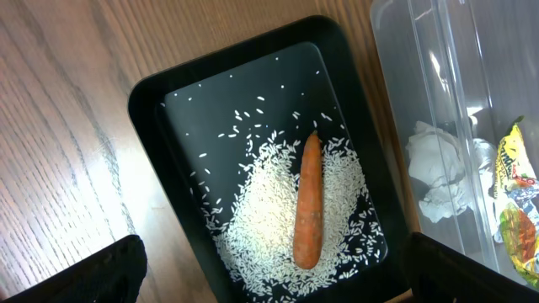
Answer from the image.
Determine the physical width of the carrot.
22 millimetres.

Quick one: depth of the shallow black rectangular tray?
254 millimetres.

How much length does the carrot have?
129 millimetres.

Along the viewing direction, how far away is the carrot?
256 millimetres.

